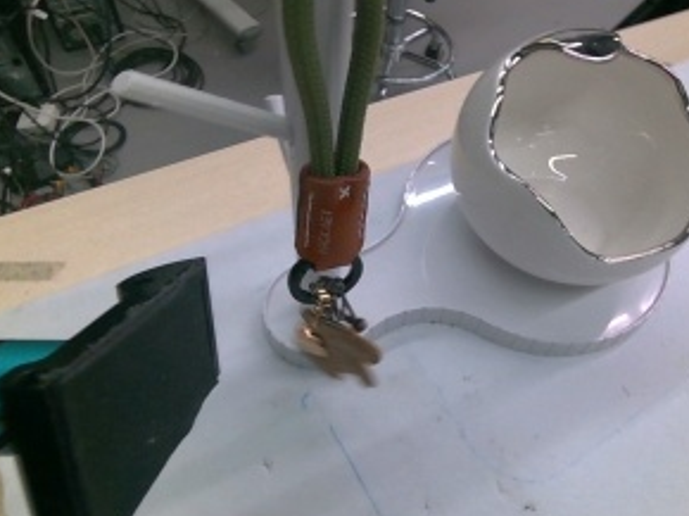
Quick one: is the bowl at pixel <585, 158> under 0.06 m wide?
A: No B: Yes
A
